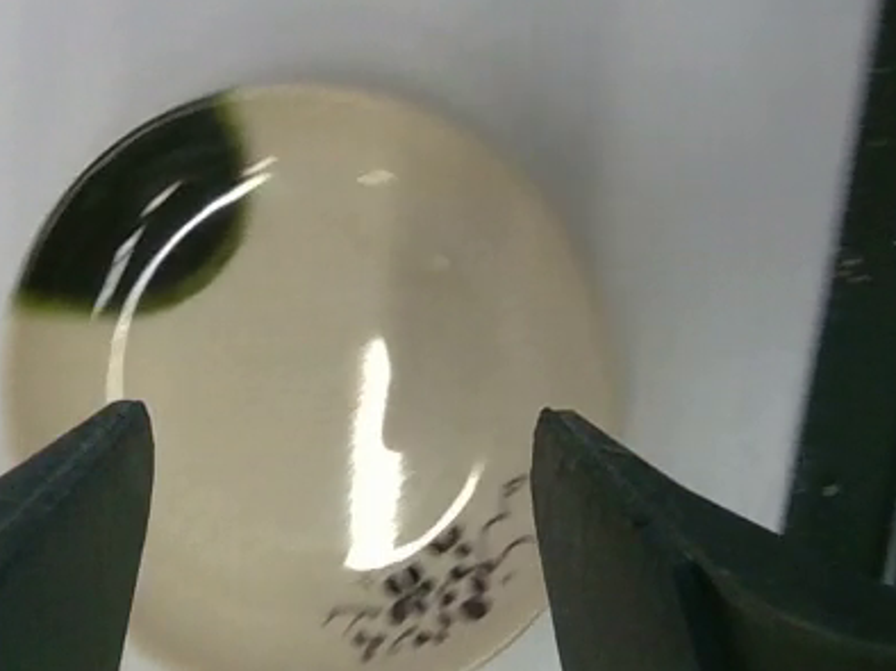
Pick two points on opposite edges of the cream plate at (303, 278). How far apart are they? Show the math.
Actual size ≈ 15.4 cm
Edges: (157, 120), (483, 659)
Size in the image = sqrt((483 - 157)^2 + (659 - 120)^2) = 630 px
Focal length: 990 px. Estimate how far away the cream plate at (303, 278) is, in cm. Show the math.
Distance from the camera = focal length * actual size / size in the image = 990 * 15.4 / 630 = 24.2 cm
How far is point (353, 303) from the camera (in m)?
0.249
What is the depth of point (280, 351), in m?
0.254
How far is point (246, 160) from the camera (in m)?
0.248
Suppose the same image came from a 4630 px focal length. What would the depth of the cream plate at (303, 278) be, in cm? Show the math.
Distance from the camera = focal length * actual size / size in the image = 4630 * 15.4 / 630 = 113.2 cm
